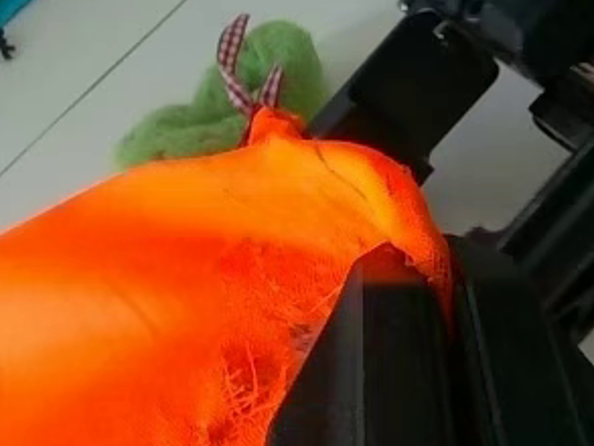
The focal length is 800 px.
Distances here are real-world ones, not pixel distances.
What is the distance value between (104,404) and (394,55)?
7.9 cm

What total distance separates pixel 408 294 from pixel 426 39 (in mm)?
79

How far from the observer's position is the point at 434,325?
0.075 meters

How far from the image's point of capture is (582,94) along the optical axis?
0.387ft

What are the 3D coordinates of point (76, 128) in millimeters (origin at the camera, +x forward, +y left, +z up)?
(314, 85, 36)

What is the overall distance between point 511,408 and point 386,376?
11mm

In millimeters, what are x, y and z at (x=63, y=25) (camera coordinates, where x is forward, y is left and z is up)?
(392, 112, 96)

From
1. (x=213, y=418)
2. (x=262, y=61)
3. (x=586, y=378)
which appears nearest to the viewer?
(x=586, y=378)

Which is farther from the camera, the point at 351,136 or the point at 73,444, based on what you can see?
the point at 351,136

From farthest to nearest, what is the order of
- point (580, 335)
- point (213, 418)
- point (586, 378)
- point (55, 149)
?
1. point (55, 149)
2. point (580, 335)
3. point (213, 418)
4. point (586, 378)

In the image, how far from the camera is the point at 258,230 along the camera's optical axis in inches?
4.70

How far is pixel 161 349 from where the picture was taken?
111 millimetres

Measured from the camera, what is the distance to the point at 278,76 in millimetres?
240

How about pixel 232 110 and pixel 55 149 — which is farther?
pixel 55 149

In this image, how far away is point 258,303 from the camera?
110mm

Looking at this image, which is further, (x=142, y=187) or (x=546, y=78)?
(x=142, y=187)

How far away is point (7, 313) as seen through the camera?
0.128 meters

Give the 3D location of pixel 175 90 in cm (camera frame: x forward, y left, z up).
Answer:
(30.3, 4.5, 5.0)

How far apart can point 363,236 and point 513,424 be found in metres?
0.049

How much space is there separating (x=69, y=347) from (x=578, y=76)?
84 mm

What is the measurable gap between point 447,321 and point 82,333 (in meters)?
0.062

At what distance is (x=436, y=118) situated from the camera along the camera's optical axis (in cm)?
15.1

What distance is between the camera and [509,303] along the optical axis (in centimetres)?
7.6
